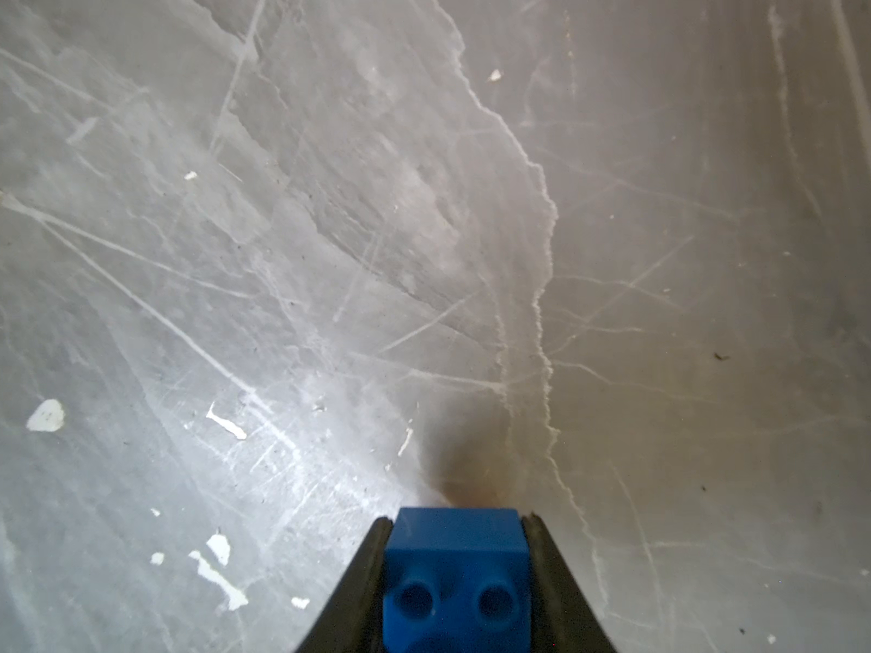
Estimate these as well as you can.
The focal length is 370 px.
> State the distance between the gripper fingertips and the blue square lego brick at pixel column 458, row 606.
about 0.9 inches
